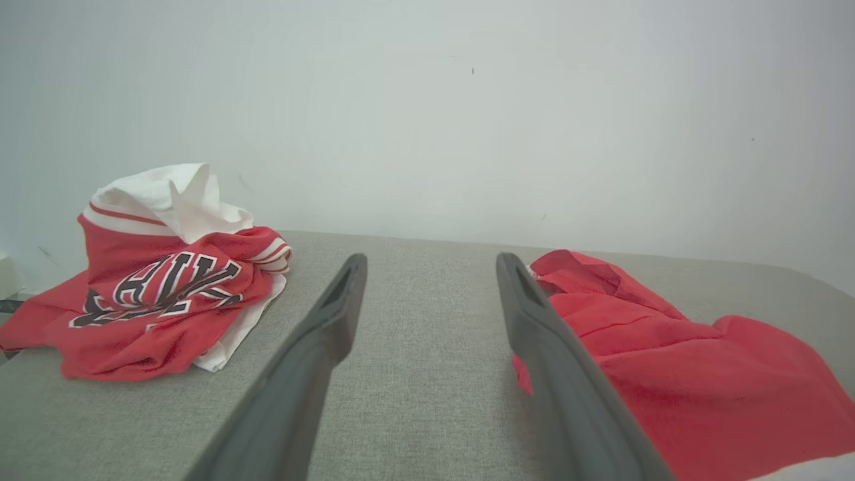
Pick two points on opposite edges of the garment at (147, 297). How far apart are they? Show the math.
Actual size ≈ 16.4 cm
Edge pixels: (89, 378), (218, 200)
Apparent size = √((218 − 89)² + (378 − 200)²) = 220 px
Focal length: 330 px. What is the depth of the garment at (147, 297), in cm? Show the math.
Depth = focal length × actual size ÷ apparent size = 330 × 16.4 ÷ 220 = 24.6 cm
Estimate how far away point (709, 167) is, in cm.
63.3
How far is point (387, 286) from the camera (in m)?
0.354
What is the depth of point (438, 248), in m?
0.461
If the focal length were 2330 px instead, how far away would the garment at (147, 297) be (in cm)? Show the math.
Depth = focal length × actual size ÷ apparent size = 2330 × 16.4 ÷ 220 = 173.7 cm
